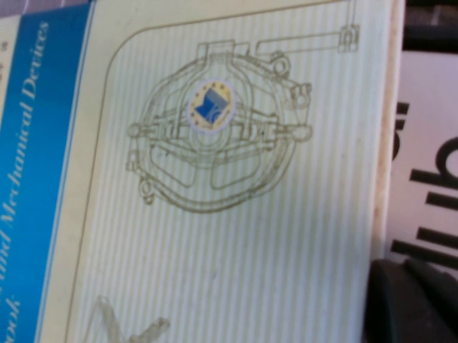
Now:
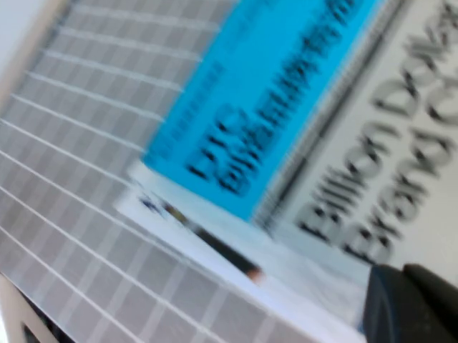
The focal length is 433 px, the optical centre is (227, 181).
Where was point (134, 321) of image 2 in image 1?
out of view
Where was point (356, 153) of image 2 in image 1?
out of view
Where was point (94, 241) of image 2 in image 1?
out of view
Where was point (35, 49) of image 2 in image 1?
out of view
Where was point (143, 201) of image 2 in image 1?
out of view
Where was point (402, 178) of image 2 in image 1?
out of view
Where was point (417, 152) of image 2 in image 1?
out of view
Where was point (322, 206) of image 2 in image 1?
out of view
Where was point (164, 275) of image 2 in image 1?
out of view
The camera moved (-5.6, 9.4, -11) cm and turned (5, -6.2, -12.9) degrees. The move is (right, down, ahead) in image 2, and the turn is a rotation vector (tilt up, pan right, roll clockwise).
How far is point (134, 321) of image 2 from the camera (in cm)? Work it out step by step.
Match in image 1: out of view, so can't triangulate
Depth ~ 38.7 cm
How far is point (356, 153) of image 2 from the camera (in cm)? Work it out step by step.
Match in image 1: out of view, so can't triangulate
Depth ~ 23.6 cm
